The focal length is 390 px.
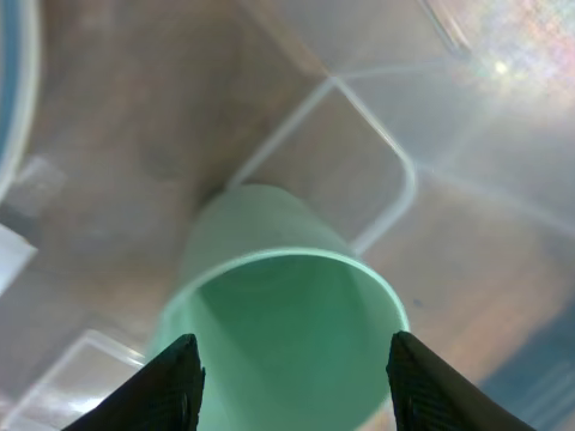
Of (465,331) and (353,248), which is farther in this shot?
(465,331)

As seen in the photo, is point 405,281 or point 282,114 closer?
point 282,114

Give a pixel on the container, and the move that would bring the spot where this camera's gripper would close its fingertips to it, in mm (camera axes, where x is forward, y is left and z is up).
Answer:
[370, 155], offset (96, -39, 64)

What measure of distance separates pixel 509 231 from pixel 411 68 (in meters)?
0.12

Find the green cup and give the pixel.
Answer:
(274,323)

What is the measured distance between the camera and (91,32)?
0.15 meters

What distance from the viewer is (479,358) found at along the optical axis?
0.27m

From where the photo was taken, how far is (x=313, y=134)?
18.2 cm

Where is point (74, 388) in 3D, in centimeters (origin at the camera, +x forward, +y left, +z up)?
(21.0, 11.4, -9.3)

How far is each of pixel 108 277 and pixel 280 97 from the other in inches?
4.66

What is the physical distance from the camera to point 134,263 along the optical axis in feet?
0.62

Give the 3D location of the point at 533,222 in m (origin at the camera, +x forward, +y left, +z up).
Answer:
(0.228, -0.148, -0.004)

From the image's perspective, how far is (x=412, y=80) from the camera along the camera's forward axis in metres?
0.18

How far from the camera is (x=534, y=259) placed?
239 millimetres

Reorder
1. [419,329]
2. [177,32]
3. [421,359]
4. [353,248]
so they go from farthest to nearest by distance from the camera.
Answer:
[419,329] → [353,248] → [177,32] → [421,359]

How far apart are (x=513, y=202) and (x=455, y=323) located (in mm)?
85

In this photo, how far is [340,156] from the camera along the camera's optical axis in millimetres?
189

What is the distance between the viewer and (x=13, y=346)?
194mm

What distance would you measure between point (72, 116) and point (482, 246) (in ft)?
0.73
